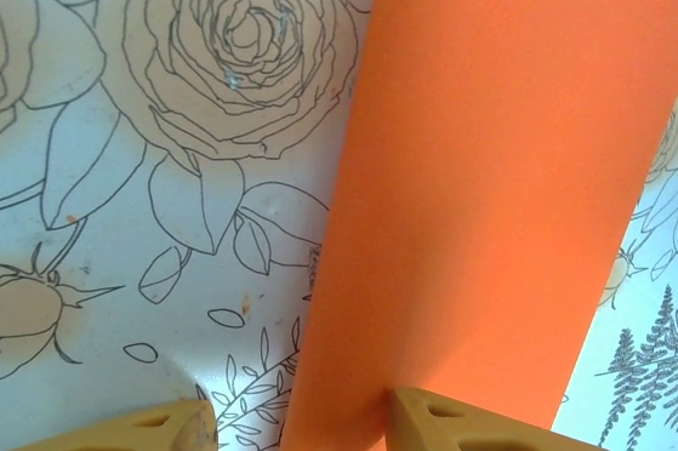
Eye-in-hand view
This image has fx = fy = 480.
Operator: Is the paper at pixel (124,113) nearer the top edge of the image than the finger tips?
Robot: Yes
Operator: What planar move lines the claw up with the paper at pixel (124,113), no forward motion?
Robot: 1.0 in left and 2.3 in up
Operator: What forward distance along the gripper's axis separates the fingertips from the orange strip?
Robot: Approx. 0.8 in
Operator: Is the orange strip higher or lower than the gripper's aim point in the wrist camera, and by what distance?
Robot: 2.3 in up
